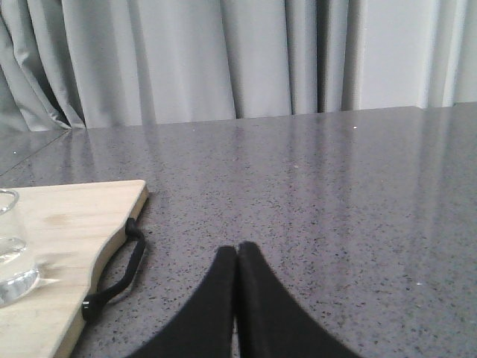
For this frame, decide whether the end effector is aligned with the black handle seen at x=95, y=301 to within 2 in.
A. Yes
B. No
-> B
How far forward is the black handle seen at x=95, y=301, measured from the fingertips along where the gripper points?
A. 8 in
B. 3 in
-> B
